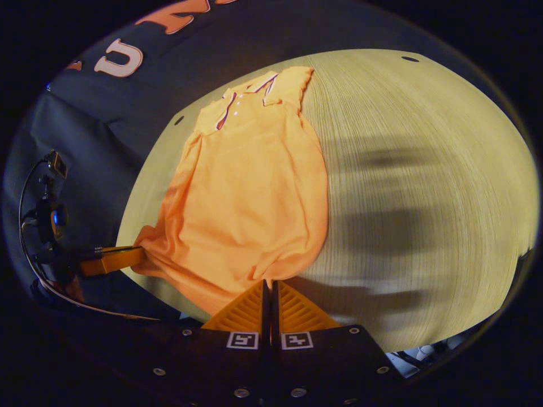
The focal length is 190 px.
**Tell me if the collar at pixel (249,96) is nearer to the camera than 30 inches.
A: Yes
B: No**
A

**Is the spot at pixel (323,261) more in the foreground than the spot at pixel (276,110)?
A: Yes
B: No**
A

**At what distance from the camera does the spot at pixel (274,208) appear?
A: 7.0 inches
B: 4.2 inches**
A

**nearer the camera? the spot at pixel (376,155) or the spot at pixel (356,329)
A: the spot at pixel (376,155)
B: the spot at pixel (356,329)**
B

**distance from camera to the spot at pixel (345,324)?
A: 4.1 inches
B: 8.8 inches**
A

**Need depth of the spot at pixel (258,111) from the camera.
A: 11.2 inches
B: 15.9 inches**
A

